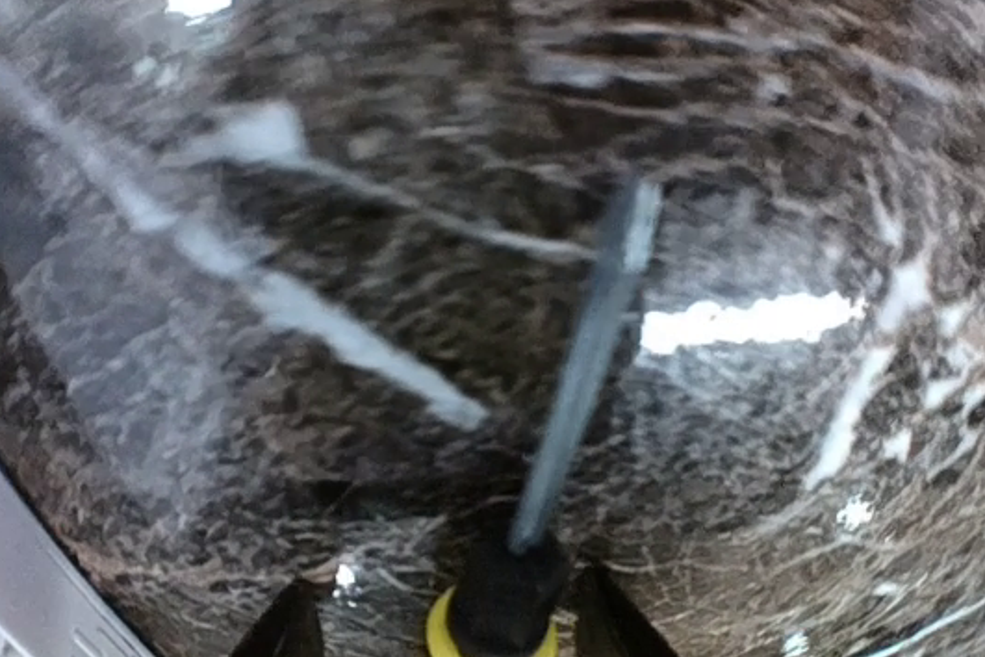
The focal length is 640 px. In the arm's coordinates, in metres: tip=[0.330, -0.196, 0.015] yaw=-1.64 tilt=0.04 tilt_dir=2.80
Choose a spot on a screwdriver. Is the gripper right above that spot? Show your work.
Screwdriver: pixel (490, 628)
Going straight down, the gripper lands at: (450, 611)
Offset right in the image: about 0.005 m
Offset up in the image: about 0.015 m (as if seen from straight overhead; perspective puts the point's pixel below the landing spot)
Image right, in the arm's axes = (cos(yaw), sin(yaw)) = (cos(-1.64), sin(-1.64)) = (-0.069, -0.998)
Image up, in the arm's axes = (-sin(yaw), cos(yaw)) = (0.998, -0.069)
Move = offset right * image right + offset up * image up = 0.005 * (-0.069, -0.998) + 0.015 * (0.998, -0.069) = (0.015, -0.006) m
Target = tip + move = (0.330, -0.196) + (0.015, -0.006) = (0.345, -0.202) m
Distance to move = sqrt(0.015^2 + (-0.006)^2) = 0.016 m
Lined up (within 0.02 m)? 0.016 < 0.02, so yes
